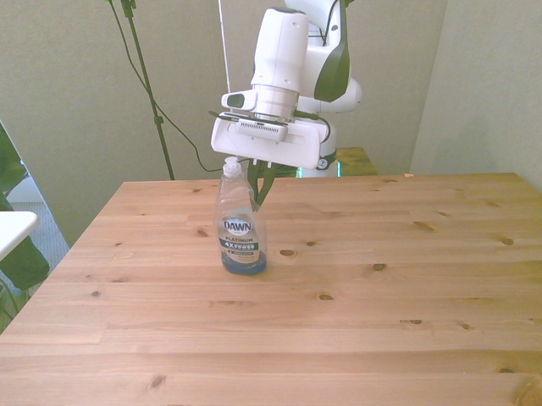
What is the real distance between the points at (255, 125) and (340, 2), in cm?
33.2
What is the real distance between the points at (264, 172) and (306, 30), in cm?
24.1
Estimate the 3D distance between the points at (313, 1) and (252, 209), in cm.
44.8
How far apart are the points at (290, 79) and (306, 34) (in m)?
0.077
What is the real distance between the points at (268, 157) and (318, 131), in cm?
9.5
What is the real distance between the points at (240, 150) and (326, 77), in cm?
20.4
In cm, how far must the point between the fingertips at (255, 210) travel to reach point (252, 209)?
1.2
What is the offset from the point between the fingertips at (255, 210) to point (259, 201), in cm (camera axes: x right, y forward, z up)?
0.8, -1.6, 1.6
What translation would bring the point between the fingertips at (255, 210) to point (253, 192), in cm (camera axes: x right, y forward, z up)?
-0.2, -1.7, 3.3
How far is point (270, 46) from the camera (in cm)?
52.1
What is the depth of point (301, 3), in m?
0.698
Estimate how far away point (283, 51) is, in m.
0.519
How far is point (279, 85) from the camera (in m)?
0.537
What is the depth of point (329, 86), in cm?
60.3
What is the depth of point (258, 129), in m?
0.576
